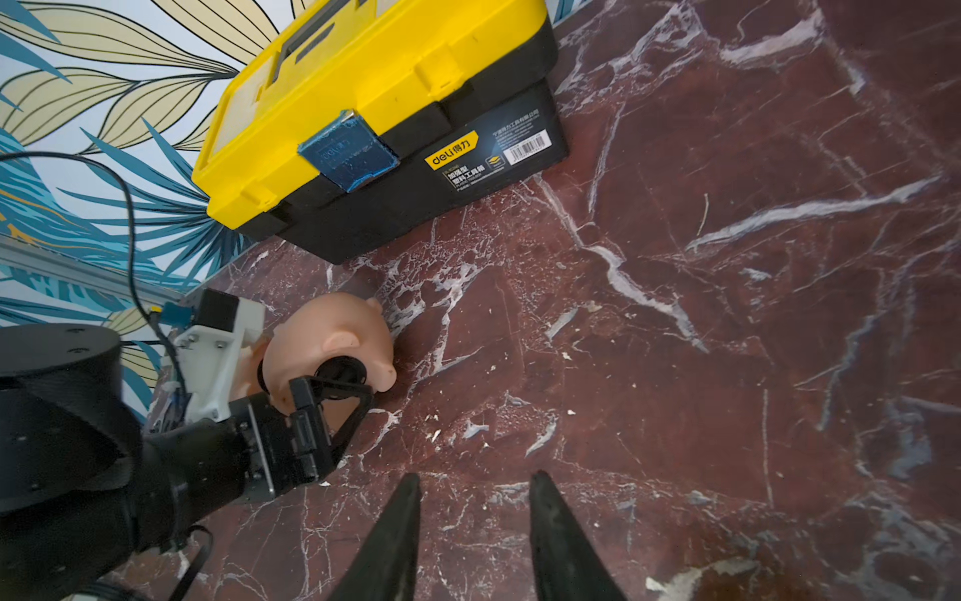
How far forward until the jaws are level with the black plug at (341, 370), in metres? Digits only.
0.168
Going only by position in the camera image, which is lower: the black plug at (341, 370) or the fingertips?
the fingertips
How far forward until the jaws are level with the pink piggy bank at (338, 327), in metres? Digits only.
0.190
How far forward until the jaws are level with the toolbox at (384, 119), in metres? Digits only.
0.229
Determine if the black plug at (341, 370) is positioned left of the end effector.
yes
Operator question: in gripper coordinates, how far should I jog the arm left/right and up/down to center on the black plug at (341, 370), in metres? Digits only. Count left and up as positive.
(0.114, -0.094)
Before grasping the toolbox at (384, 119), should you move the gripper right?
no
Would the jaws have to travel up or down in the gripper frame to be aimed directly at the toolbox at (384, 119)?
up
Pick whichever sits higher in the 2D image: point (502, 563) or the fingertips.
the fingertips
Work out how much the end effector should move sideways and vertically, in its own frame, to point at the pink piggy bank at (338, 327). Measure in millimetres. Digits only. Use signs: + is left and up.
(120, -68)
